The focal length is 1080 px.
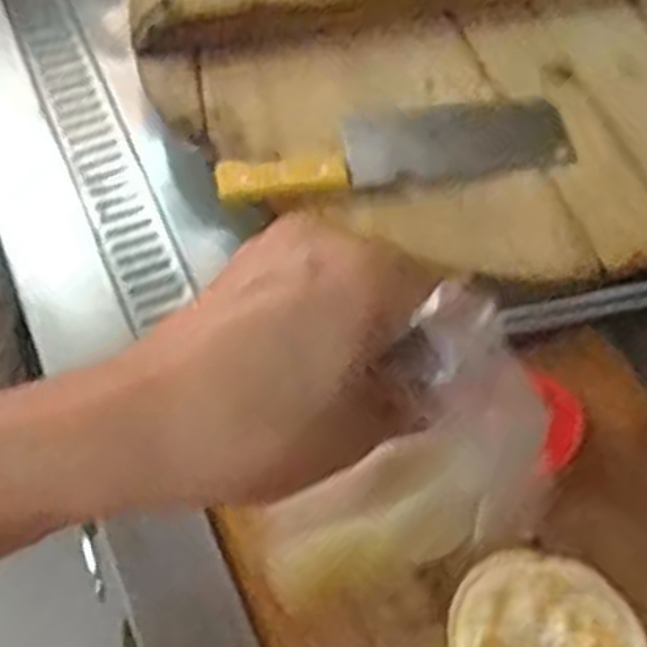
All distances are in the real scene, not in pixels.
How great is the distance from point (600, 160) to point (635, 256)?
9.0cm

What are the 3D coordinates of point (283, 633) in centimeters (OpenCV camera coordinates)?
(-2.5, 18.9, 65.4)

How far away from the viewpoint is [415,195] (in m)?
0.82

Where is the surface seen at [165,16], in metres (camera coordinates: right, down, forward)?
(-0.126, -0.244, 0.863)

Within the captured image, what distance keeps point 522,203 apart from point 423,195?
0.07 metres

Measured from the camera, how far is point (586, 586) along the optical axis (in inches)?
25.55

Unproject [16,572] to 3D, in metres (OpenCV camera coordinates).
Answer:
(-0.412, 0.334, 1.427)

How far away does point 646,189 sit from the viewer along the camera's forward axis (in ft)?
2.65

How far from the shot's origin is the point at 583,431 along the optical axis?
2.364 ft

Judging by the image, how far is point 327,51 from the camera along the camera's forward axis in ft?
2.83

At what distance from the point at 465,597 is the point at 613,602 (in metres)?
0.09

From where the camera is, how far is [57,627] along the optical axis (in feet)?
4.67

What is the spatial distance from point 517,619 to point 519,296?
0.771 ft

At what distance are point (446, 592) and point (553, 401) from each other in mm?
145

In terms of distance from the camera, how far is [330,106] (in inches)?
33.35

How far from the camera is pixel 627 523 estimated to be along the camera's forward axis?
0.71m

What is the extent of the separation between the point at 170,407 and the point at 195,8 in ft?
2.08

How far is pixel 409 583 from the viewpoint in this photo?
2.214 ft
